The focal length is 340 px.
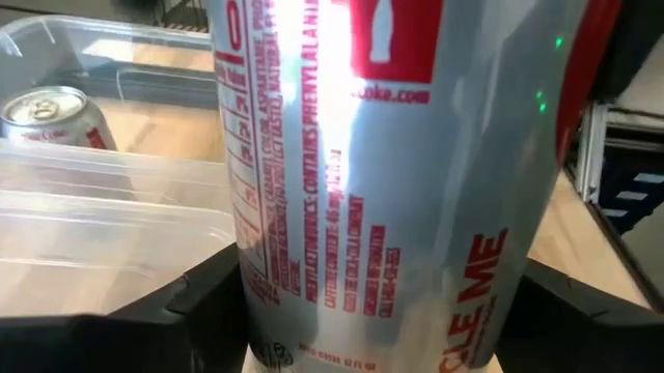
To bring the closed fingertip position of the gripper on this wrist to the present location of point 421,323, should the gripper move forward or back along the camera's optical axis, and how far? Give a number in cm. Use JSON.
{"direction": "back", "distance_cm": 4.8}

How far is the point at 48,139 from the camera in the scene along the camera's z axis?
239 millimetres

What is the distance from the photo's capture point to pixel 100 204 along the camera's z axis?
162mm

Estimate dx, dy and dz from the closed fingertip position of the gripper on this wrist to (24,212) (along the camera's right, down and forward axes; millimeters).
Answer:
(-158, -8, 49)

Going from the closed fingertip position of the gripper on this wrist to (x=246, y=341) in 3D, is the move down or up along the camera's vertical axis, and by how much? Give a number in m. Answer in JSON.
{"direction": "down", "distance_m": 0.020}

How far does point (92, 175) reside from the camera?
0.637 ft

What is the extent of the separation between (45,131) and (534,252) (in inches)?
17.83

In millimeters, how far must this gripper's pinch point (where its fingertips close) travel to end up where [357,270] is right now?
53

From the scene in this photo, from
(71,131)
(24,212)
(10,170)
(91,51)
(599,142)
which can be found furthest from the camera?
(599,142)

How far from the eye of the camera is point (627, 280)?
13.65 inches

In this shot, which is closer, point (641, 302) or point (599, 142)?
point (641, 302)

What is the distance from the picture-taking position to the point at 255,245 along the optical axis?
6.6cm

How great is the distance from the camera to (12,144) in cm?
20.1

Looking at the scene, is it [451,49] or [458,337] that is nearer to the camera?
[451,49]

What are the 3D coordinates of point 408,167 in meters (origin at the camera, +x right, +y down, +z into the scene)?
(0.011, -0.003, 0.049)

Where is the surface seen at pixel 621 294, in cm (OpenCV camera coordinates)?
(28.8, 10.6, 33.3)

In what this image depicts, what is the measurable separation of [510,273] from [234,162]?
2.20 inches

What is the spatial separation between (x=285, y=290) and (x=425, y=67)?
47 millimetres

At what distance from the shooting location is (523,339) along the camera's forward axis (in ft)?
0.25

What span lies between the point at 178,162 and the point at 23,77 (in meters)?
0.21

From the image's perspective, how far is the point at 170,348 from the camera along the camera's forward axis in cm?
5.4

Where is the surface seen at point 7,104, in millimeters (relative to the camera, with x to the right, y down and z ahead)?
(-238, -62, 242)

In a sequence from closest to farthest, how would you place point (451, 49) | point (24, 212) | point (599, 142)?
point (451, 49)
point (24, 212)
point (599, 142)

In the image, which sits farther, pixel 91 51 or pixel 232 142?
pixel 91 51

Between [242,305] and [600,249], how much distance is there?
43.4cm

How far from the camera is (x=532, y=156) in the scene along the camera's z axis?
51 millimetres
